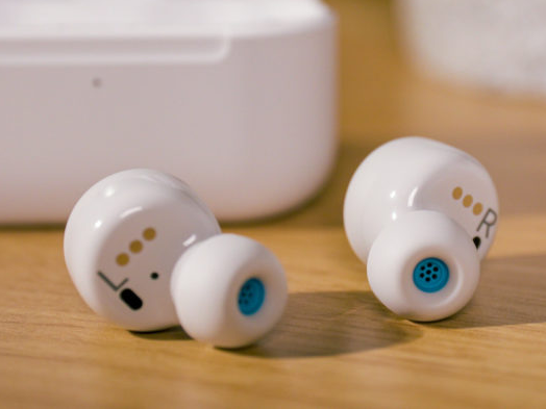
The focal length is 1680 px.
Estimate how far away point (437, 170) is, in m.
0.20
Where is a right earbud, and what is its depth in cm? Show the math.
Position in the image: (421, 226)
Opposite edges: (412, 136), (430, 321)
Size in the image = sqrt((430 - 412)**2 + (321 - 136)**2) = 186 px
Actual size ~ 2.2 cm
Distance = focal length * actual size / size in the image = 1680 * 2.2 / 186 = 19.9 cm
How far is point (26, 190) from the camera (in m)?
0.22
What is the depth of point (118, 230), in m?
0.18
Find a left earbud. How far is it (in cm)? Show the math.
Position in the image: (169, 261)
Opposite edges: (69, 214), (279, 316)
Size in the image = sqrt((279 - 69)**2 + (316 - 214)**2) = 233 px
Actual size ~ 2.6 cm
Distance = focal length * actual size / size in the image = 1680 * 2.6 / 233 = 18.7 cm
